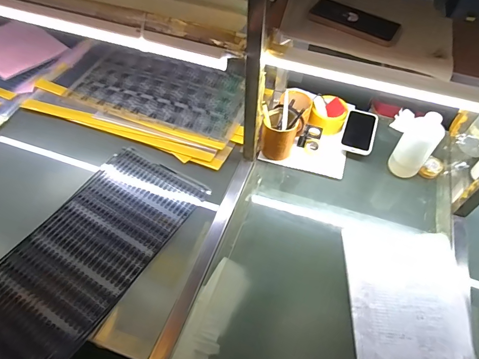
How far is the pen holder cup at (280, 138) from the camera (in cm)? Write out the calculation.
Edges: (280, 107), (280, 160)
Physical size ≈ 13.1 cm
Apparent size = 160 - 107 = 53 px
Focal length ≈ 330 px
Distance = focal length * physical size / apparent size = 330 * 13.1 / 53 = 81.6 cm
